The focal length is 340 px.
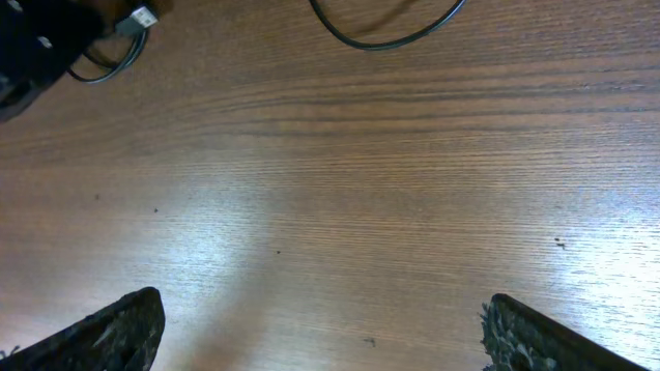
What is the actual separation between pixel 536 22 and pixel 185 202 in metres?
0.277

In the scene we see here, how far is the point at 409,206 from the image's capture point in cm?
23.0

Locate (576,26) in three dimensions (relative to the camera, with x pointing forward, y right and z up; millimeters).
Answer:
(169, 125, 81)

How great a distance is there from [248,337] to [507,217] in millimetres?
259

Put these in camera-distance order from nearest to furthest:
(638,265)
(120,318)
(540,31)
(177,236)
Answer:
(120,318) < (540,31) < (638,265) < (177,236)

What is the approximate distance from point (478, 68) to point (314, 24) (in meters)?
0.100

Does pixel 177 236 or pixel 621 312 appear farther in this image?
pixel 177 236

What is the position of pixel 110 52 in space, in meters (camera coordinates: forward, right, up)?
(0.256, -0.170, 0.103)

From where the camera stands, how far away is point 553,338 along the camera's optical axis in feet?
0.226

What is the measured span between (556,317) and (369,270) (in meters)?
0.130

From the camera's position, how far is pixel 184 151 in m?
0.270

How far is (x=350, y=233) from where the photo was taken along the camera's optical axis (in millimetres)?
252

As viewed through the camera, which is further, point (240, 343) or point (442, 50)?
point (240, 343)

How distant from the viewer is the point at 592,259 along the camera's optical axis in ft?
0.681

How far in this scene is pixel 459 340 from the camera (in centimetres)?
25.8

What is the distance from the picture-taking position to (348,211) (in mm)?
246

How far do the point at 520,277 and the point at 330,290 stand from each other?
14.1 centimetres

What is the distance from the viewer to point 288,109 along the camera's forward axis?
9.09 inches

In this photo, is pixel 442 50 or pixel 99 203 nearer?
pixel 442 50

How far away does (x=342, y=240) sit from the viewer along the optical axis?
256 mm

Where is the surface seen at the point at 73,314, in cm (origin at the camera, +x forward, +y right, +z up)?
(40.8, -31.6, -15.9)

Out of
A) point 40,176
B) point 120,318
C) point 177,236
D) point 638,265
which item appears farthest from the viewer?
point 40,176

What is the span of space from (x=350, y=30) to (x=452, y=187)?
4.57 inches
